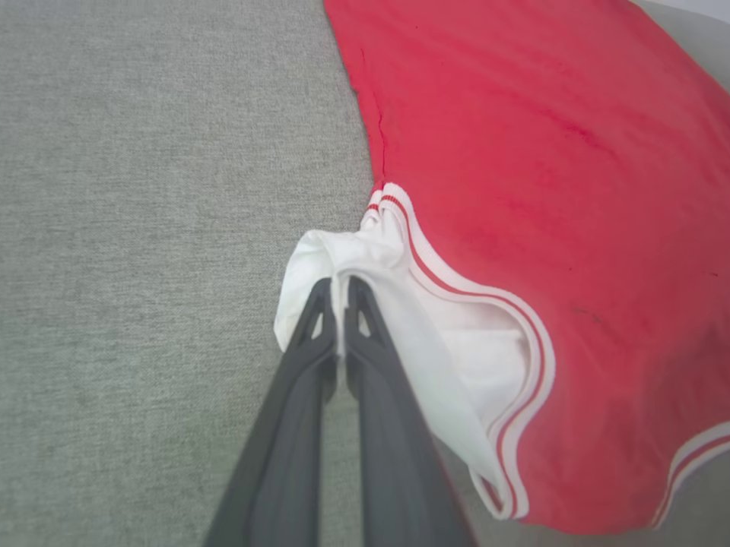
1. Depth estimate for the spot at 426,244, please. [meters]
Approximately 0.178 m.
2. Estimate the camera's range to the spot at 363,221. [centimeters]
Approximately 17.5 cm.
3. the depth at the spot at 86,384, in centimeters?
Approximately 13.1 cm.
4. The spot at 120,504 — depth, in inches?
Approximately 4.9 in.
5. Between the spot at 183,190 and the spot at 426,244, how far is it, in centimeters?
Approximately 11.4 cm.
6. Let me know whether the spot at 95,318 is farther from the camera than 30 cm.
No.
